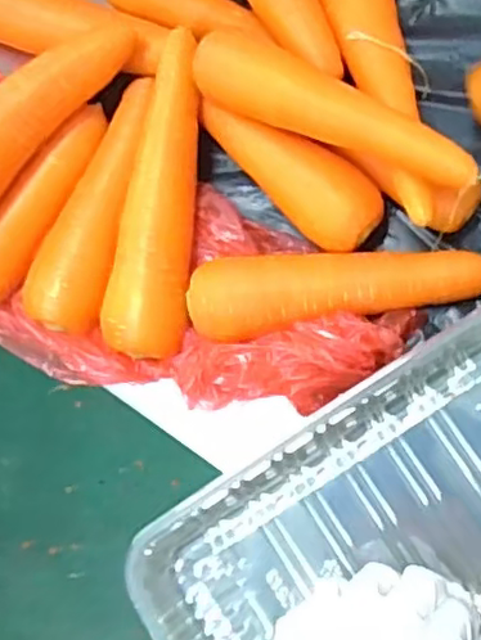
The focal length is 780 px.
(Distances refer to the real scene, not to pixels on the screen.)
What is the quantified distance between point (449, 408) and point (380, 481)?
2.02 inches

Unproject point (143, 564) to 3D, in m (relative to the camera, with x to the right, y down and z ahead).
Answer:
(-0.047, 0.119, 0.379)

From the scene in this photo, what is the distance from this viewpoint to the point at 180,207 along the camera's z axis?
48.4cm

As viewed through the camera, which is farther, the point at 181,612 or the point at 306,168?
the point at 306,168

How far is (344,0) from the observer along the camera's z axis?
0.470m

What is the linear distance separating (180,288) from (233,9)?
0.182 metres

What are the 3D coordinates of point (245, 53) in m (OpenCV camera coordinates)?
(0.003, -0.155, 0.459)

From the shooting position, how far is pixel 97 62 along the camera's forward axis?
1.600ft

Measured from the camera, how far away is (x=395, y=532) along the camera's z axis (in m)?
0.384

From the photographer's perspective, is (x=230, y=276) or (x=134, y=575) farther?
(x=230, y=276)

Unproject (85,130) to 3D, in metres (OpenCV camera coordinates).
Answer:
(-0.098, -0.121, 0.509)

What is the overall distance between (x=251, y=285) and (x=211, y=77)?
0.122m

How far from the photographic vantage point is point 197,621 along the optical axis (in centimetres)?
38.0

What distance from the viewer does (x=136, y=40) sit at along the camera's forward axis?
49.3cm

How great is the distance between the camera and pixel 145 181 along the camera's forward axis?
48.0 centimetres

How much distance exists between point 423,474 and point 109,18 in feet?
1.128

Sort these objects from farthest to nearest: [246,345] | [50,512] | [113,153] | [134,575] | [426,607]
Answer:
[50,512], [113,153], [246,345], [134,575], [426,607]

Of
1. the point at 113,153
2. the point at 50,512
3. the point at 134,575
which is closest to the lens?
the point at 134,575

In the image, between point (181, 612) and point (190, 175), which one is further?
point (190, 175)

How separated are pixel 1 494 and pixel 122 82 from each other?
1.025 metres

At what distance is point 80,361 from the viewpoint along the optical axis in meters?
0.502

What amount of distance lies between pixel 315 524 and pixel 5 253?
264 millimetres

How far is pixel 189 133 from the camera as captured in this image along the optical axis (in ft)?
1.587
